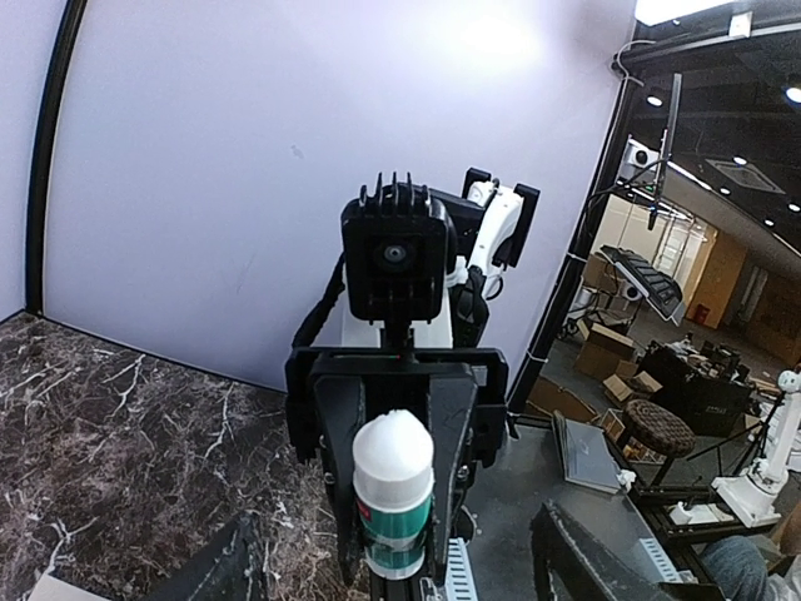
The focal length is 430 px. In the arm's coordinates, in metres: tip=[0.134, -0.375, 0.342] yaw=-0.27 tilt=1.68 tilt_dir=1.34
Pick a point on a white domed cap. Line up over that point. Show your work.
White domed cap: at (393, 445)
Where the gripper would land: below the image
Offset right in the image ≈ -0.005 m
Offset up in the image ≈ 0.019 m
Image right, in the arm's axes = (cos(yaw), sin(yaw)) = (cos(-0.27), sin(-0.27)) = (0.964, -0.267)
Image up, in the arm's axes = (-sin(yaw), cos(yaw)) = (0.267, 0.964)
Move = offset right × image right + offset up × image up = -0.005 × (0.964, -0.267) + 0.019 × (0.267, 0.964) = (0.000, 0.020) m
Target = tip + move = (0.134, -0.375) + (0.000, 0.020) = (0.134, -0.355) m
Distance to move = √(0.000² + 0.020²) = 0.02000 m
Lined up already (within 0.02 m)? 0.02000 ≥ 0.02, so no
